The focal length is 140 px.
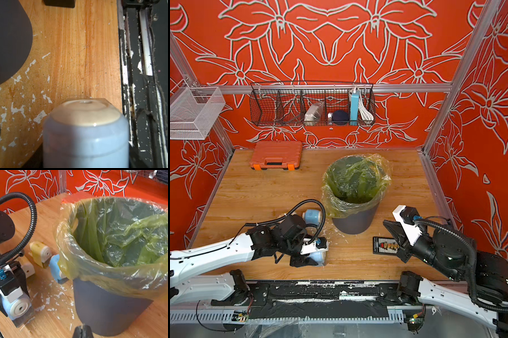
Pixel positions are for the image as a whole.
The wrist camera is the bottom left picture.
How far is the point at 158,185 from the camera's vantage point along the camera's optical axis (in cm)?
62.3

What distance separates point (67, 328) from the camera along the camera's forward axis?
40.6cm

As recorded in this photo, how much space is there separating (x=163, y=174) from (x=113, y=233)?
11.61 inches

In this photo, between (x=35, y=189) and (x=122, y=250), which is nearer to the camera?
(x=122, y=250)

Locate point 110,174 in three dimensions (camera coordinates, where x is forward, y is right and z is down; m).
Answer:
(0.760, 0.141, -0.398)

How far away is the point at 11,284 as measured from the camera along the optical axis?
0.871 ft

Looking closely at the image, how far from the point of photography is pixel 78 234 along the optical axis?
333mm

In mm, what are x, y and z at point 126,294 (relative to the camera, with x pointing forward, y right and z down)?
(217, 65, 58)

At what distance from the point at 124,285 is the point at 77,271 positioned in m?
0.077

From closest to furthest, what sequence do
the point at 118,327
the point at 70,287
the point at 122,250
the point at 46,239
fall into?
the point at 118,327 < the point at 122,250 < the point at 70,287 < the point at 46,239

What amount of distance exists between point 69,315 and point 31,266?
19.1 centimetres

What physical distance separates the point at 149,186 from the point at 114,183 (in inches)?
7.45

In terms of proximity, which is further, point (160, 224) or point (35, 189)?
point (35, 189)

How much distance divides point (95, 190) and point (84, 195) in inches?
3.12

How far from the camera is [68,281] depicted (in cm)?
51.3

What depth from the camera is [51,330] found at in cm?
40.2

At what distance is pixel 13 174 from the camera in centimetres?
76.9

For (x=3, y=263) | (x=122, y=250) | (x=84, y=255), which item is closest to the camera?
(x=84, y=255)

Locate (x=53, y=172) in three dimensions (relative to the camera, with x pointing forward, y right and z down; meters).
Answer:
(0.952, -0.211, -0.512)

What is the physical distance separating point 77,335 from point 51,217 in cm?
76.1

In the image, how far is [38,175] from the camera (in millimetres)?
879

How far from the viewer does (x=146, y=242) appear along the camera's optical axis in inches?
13.44

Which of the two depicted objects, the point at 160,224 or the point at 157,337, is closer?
the point at 160,224
